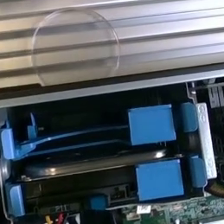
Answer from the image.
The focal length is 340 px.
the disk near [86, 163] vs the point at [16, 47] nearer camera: disk near [86, 163]
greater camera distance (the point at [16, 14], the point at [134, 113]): point at [16, 14]
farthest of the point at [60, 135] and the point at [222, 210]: point at [222, 210]
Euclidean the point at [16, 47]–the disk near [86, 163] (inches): 7.6
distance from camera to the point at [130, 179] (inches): 8.0
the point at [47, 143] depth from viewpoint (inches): 8.6
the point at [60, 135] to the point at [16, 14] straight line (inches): 7.4
